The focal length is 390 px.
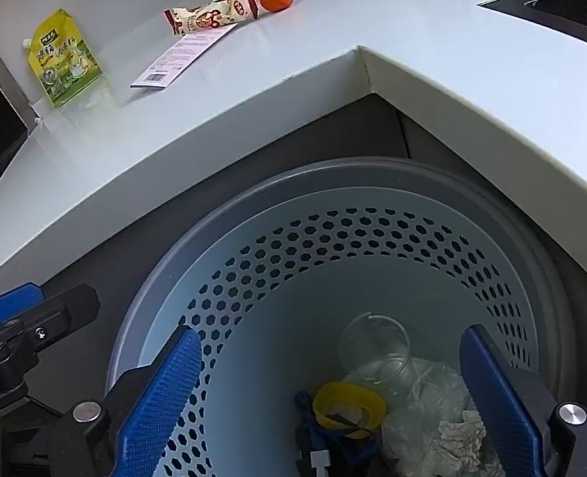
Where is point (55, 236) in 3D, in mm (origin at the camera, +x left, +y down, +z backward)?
(175, -1, -252)

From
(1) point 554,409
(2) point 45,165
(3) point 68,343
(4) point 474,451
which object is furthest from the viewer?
(2) point 45,165

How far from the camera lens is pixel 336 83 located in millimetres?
244

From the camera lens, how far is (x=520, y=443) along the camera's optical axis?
0.216 ft

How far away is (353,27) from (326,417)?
0.356 m

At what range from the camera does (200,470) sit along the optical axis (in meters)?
0.244

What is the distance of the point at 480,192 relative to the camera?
0.193 metres

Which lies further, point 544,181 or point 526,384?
point 544,181

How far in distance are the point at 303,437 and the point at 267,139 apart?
0.296 metres

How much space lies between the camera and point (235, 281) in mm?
309

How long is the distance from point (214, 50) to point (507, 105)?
318mm

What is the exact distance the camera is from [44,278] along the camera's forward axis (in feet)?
0.881

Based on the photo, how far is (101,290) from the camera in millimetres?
296

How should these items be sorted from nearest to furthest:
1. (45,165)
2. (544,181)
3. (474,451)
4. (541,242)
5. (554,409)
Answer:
(554,409) < (544,181) < (541,242) < (474,451) < (45,165)

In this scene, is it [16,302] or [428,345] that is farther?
[428,345]

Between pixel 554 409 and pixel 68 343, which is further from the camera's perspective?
pixel 68 343

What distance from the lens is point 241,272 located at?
30.9 cm

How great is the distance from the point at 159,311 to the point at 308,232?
0.414ft

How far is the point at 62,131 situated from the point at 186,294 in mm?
344

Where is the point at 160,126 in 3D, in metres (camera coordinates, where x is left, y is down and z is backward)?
(0.099, -0.082, -0.270)

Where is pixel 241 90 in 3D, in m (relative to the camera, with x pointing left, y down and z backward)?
(0.036, -0.098, -0.248)

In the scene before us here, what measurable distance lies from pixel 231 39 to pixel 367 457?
0.433 metres

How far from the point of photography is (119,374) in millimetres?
226
